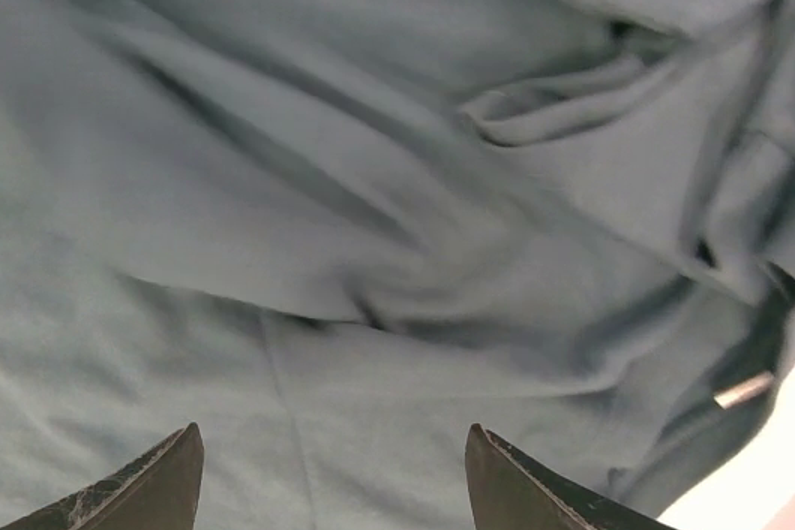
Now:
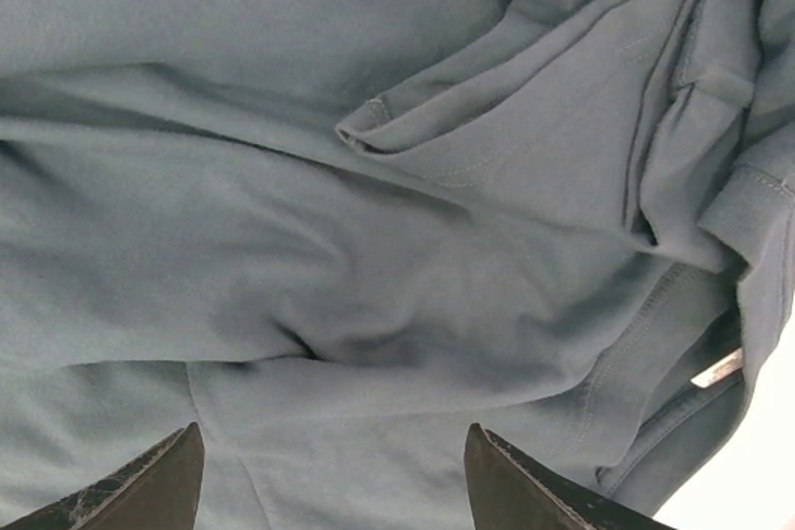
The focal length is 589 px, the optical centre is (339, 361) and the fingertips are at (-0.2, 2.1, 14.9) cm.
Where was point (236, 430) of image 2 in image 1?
[296, 391]
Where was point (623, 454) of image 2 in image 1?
[640, 457]
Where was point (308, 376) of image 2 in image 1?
[370, 346]
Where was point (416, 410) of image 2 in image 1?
[461, 393]
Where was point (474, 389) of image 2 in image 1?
[516, 378]
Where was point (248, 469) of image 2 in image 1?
[299, 431]
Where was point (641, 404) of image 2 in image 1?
[662, 414]
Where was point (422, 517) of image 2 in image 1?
[449, 498]
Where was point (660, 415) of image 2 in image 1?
[674, 426]
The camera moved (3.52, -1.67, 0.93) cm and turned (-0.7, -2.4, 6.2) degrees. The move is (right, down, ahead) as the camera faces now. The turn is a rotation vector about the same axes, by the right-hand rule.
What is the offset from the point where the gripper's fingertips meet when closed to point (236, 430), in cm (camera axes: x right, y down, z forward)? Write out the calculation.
Match in image 1: (296, 391)
Lens distortion: small
Without the rotation = (296, 391) rotated by (0.7, 2.4, -6.2) degrees = (324, 387)
Shift in x = 324 − 236 = 88 px
Pixels from centre = 324 − 339 = -15 px
Depth = (focal length × move right − pixels from centre × move ahead) ÷ shift = (589 × 3.52 − (-15) × 0.93) ÷ 88 = (2073.28 − (-13.95)) ÷ 88 = 2087.23 ÷ 88 = 23.7 cm
Right of the camera = (x − centre x) × depth ÷ focal length = (236 − 339) × 23.7 ÷ 589 = -4.1 cm
Down from the camera = (y − centre y) × depth ÷ focal length = (430 − 361) × 23.7 ÷ 589 = 2.8 cm
From the fingertips = (right, down, depth) − fingertips = (-4.1, 2.8, 23.7) − (-0.2, 2.1, 14.9) = (-3.9, 0.7, 8.8) cm
Is that point where the fingertips would close? no
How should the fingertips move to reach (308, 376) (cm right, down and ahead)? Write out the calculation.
Match in image 1: (370, 346)
Lens distortion: small
Without the rotation = (370, 346) rotated by (0.7, 2.4, -6.2) degrees = (393, 334)
Shift in x = 393 − 308 = 85 px
Pixels from centre = 393 − 339 = 54 px
Depth = (focal length × move right − pixels from centre × move ahead) ÷ shift = (589 × 3.52 − 54 × 0.93) ÷ 85 = (2073.28 − 50.22) ÷ 85 = 2023.06 ÷ 85 = 23.8 cm
Right of the camera = (x − centre x) × depth ÷ focal length = (308 − 339) × 23.8 ÷ 589 = -1.3 cm
Down from the camera = (y − centre y) × depth ÷ focal length = (376 − 361) × 23.8 ÷ 589 = 0.6 cm
From the fingertips = (right, down, depth) − fingertips = (-1.3, 0.6, 23.8) − (-0.2, 2.1, 14.9) = (-1.1, -1.5, 8.9) cm
Is that point where the fingertips would close? no
